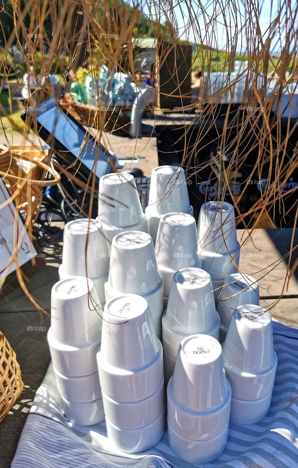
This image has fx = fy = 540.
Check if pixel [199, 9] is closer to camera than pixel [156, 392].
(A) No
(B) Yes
B
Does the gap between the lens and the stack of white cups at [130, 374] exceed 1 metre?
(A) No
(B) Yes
A
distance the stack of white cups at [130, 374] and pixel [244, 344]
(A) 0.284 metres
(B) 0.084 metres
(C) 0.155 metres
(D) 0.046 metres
C
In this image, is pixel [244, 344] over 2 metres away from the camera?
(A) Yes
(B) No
B
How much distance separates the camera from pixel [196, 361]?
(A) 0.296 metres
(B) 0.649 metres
B
